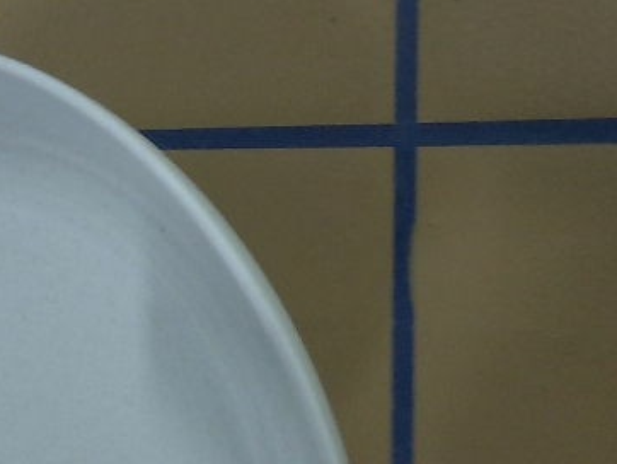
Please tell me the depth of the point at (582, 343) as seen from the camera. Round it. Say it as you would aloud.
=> Thirty-one centimetres
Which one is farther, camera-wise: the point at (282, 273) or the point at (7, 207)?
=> The point at (282, 273)
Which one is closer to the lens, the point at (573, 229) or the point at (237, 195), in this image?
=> The point at (573, 229)
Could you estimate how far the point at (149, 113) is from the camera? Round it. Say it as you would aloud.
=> Thirty-eight centimetres
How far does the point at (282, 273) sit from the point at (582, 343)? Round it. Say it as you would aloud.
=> Thirteen centimetres
